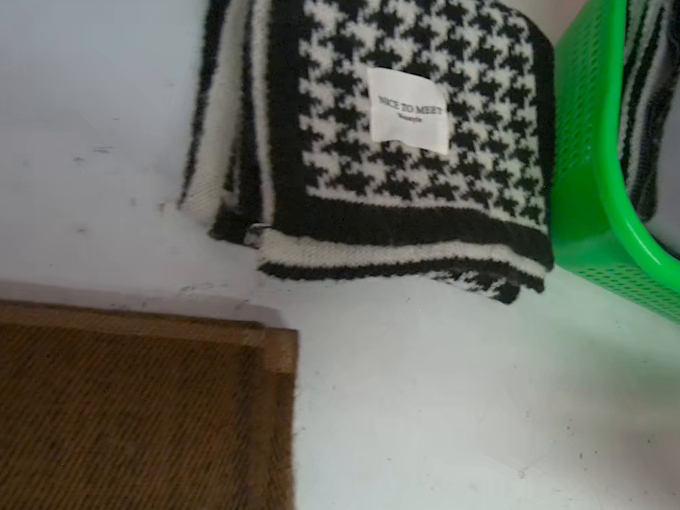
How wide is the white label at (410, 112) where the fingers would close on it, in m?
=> approximately 0.046 m
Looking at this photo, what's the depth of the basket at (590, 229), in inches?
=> approximately 10.9 in
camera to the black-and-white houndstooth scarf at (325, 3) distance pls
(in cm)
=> approximately 22.2 cm
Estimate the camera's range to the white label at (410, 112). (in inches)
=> approximately 9.9 in
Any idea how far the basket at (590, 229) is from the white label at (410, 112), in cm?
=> approximately 12.7 cm
